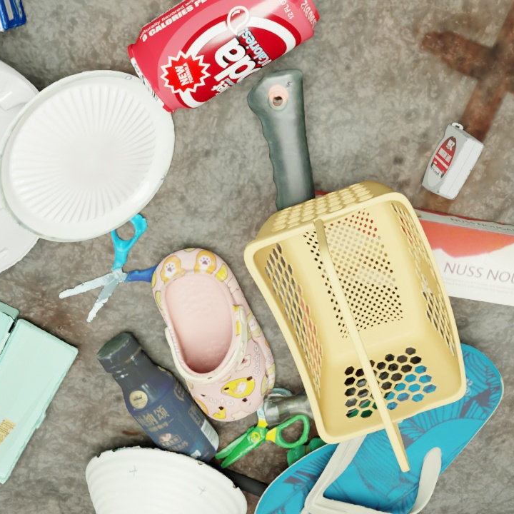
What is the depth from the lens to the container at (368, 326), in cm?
49.7
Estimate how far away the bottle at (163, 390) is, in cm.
66.5
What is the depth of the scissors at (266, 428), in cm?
70.5
